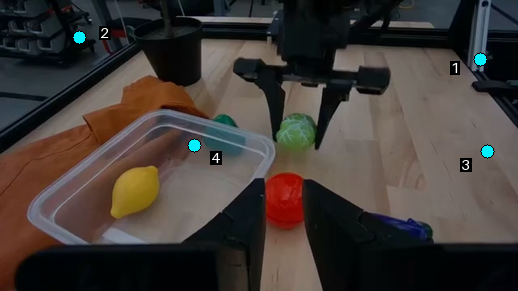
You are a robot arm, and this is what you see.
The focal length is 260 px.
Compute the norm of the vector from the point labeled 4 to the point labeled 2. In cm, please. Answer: Roughly 321.7 cm
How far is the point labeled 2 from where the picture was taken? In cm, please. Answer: Roughly 274.0 cm
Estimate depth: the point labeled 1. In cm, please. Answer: Roughly 51.7 cm
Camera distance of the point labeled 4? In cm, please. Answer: Roughly 36.5 cm
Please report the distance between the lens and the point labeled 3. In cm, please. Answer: Roughly 34.1 cm
